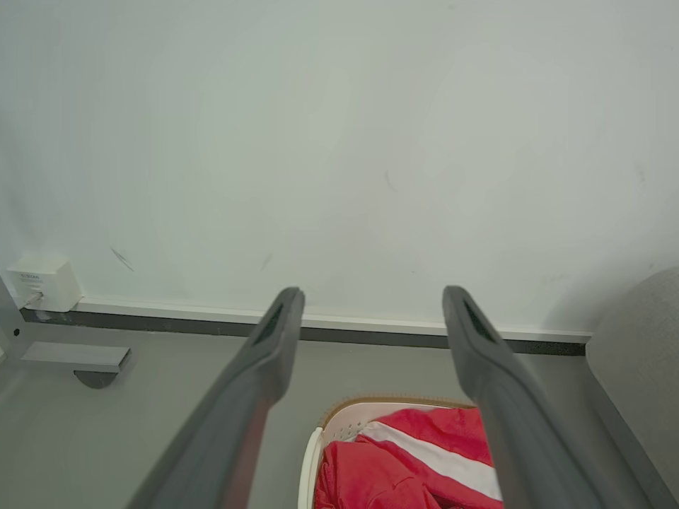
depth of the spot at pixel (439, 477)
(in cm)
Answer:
In camera coordinates, the spot at pixel (439, 477) has a depth of 41.5 cm.
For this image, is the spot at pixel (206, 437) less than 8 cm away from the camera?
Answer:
Yes
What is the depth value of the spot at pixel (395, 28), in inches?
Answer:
The spot at pixel (395, 28) has a depth from the camera of 18.5 in.
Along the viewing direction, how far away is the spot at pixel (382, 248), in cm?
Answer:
The distance from the camera to the spot at pixel (382, 248) is 64.8 cm.
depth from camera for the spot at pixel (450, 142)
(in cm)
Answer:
Seen from the camera, the spot at pixel (450, 142) lies at a depth of 54.5 cm.
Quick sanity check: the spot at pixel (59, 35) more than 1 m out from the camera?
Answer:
No
